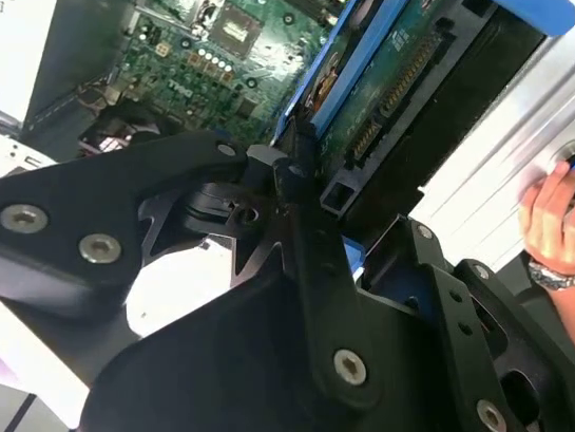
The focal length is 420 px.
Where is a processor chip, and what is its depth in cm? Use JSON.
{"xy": [235, 31], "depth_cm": 40.4}
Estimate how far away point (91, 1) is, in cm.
31.1
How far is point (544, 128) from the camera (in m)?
0.46
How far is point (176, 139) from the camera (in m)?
0.10
